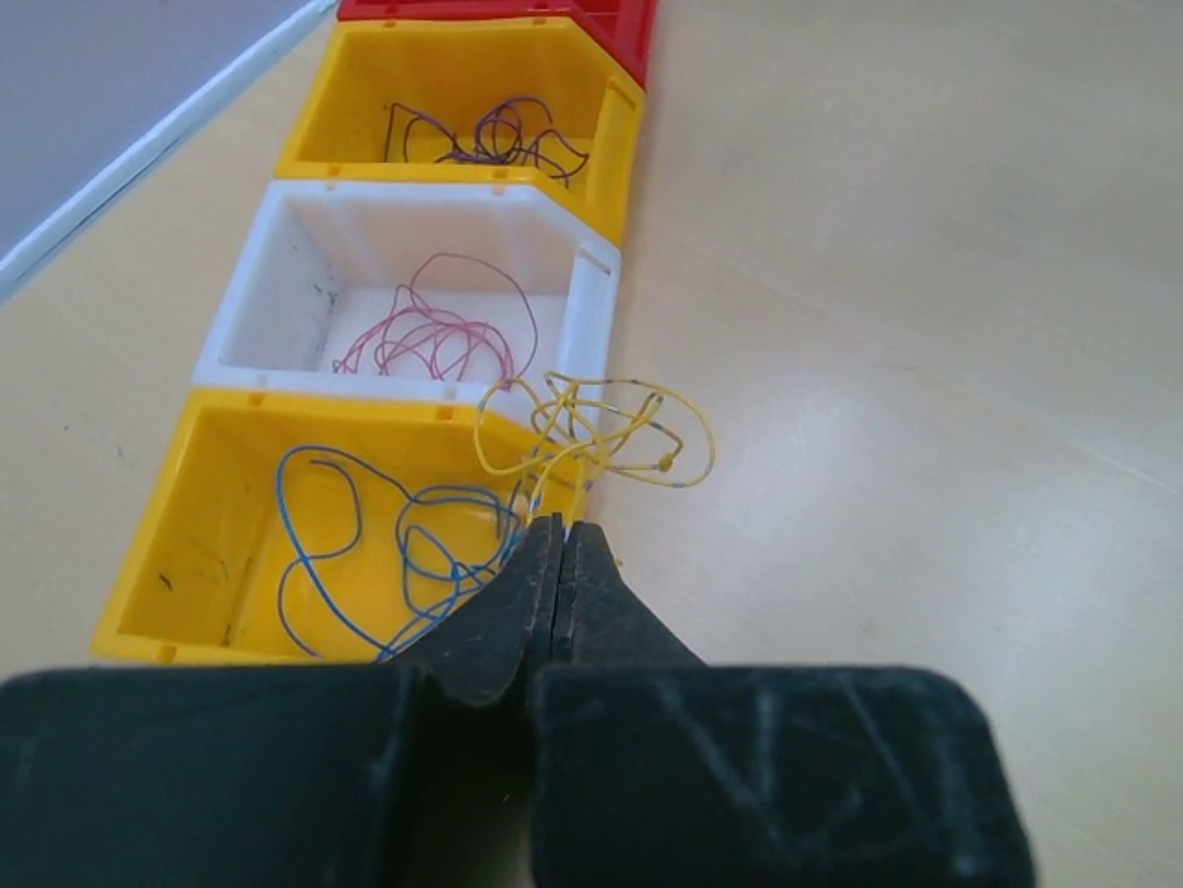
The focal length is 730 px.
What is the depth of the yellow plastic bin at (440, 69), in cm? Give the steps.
Real size ≈ 18.0 cm
Opposite edges: (318, 76), (636, 140)
Apparent size = √((636 − 318)² + (140 − 76)²) = 324 px
Distance from the camera = focal length × real size / apparent size = 730 × 18.0 / 324 = 40.6 cm
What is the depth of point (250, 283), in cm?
34.5
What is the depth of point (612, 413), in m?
0.380
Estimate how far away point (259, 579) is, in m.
0.360
